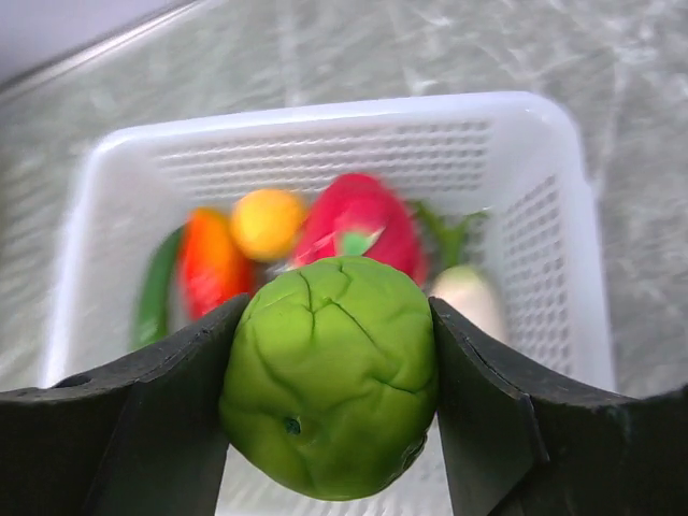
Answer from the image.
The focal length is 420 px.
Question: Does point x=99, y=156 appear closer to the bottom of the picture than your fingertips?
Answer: No.

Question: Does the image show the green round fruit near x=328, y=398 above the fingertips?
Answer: No.

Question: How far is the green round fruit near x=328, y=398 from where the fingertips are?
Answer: About 4.6 cm.

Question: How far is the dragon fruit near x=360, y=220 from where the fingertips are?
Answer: About 13.3 cm.

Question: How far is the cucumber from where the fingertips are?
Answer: About 23.7 cm.

